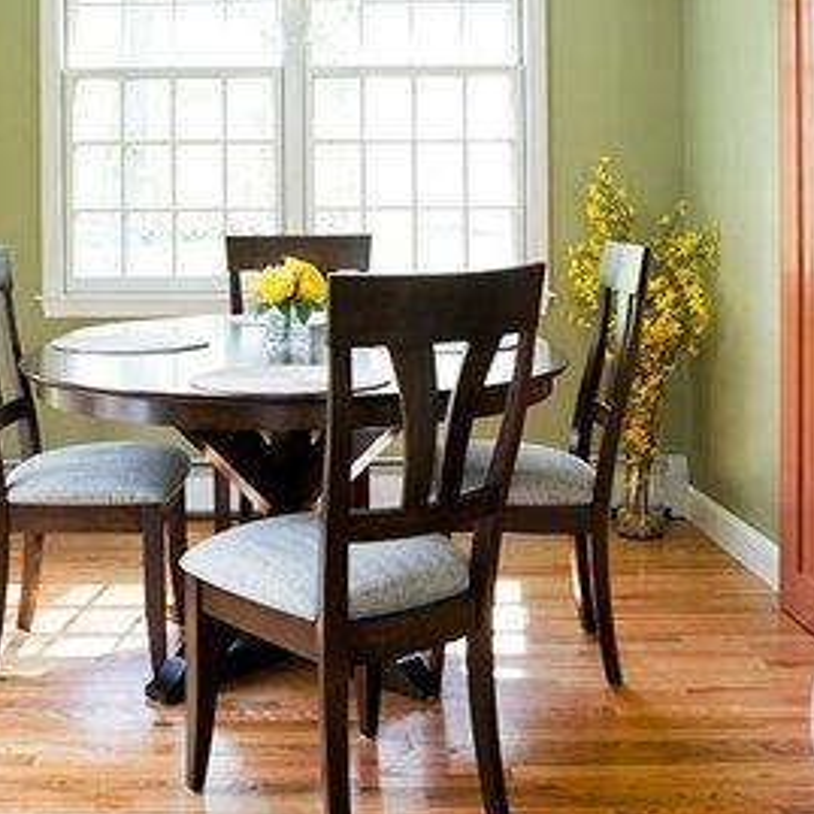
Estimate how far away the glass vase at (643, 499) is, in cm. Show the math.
Opposite edges: (650, 460), (640, 540)
Actual size ≈ 28.0 cm
Apparent size = √((650 - 640)² + (540 - 460)²) = 81 px
Focal length ≈ 1340 px
Distance = focal length × actual size / apparent size = 1340 × 28.0 / 81 = 463.2 cm
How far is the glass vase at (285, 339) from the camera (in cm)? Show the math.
Opposite edges: (281, 311), (282, 364)
Actual size ≈ 12.6 cm
Apparent size = √((282 - 281)² + (364 - 311)²) = 53 px
Distance = focal length × actual size / apparent size = 1340 × 12.6 / 53 = 318.6 cm
